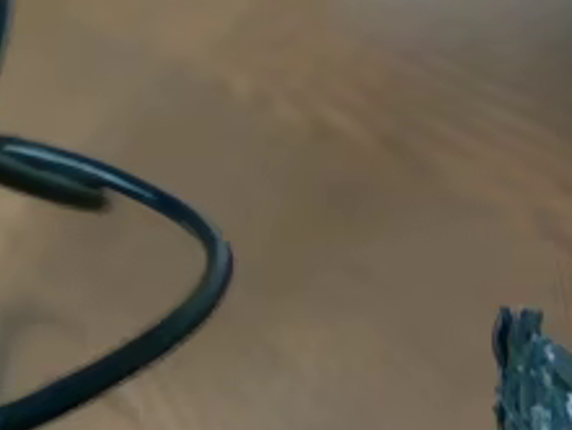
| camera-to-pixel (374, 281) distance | 0.404 m |
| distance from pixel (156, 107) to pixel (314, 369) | 0.320 m |
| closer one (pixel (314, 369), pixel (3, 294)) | pixel (314, 369) |
